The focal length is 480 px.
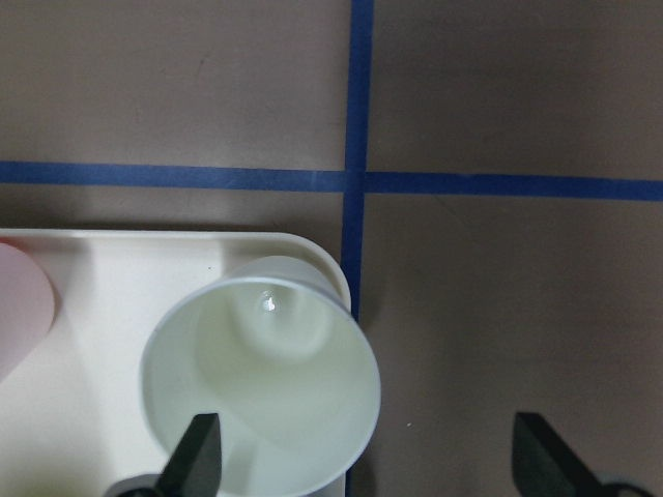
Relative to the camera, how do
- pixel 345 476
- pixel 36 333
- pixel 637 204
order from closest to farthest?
pixel 36 333 < pixel 637 204 < pixel 345 476

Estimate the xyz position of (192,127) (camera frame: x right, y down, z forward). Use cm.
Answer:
(-6.4, -5.5, 21.7)

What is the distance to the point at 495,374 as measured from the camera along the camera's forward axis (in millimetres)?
247

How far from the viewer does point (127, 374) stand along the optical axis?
237 mm

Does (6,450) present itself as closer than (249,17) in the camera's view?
No

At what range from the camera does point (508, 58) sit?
216mm

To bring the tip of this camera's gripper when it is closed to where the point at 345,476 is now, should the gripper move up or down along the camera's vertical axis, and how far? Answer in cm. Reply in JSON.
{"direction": "down", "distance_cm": 6.3}

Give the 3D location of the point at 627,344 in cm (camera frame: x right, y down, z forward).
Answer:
(15.1, 4.8, 24.6)

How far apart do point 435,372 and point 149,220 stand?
15.9cm

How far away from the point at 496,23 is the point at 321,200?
0.111m

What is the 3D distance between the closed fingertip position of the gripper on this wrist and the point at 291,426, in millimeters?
50

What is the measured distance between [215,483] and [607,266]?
0.205 metres

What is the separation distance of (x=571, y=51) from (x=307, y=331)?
178 millimetres

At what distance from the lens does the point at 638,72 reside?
0.720 feet

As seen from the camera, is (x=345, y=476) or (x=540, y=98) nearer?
(x=540, y=98)

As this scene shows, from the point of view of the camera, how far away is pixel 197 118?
21.6 centimetres

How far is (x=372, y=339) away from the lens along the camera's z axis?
241 millimetres

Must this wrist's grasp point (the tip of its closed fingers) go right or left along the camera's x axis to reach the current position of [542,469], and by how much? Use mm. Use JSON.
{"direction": "right", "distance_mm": 42}

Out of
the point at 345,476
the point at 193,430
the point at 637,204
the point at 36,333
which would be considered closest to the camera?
the point at 193,430

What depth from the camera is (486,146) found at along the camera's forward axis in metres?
0.223

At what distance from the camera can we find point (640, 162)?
228 mm

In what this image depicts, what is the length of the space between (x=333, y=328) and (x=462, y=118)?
11.6 centimetres

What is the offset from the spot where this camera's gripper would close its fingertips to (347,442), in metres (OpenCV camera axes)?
(-0.008, 0.010, 0.008)

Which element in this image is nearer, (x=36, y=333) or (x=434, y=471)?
(x=36, y=333)

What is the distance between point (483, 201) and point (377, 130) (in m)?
0.060

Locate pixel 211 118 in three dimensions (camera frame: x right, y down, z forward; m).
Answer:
(-0.055, -0.059, 0.216)

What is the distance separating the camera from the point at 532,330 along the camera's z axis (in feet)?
0.797
